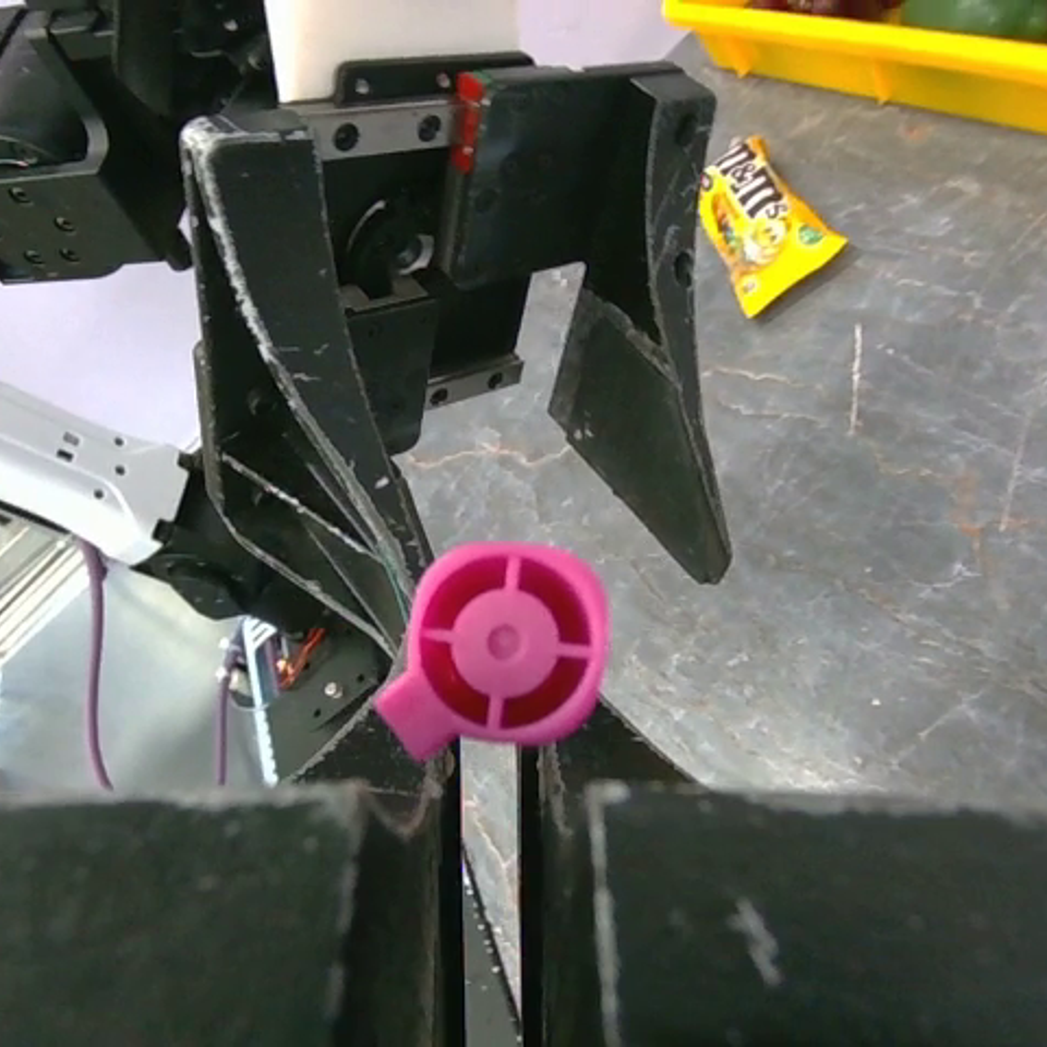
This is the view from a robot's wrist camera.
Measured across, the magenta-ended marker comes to 1.9 centimeters.
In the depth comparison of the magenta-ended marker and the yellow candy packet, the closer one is the magenta-ended marker.
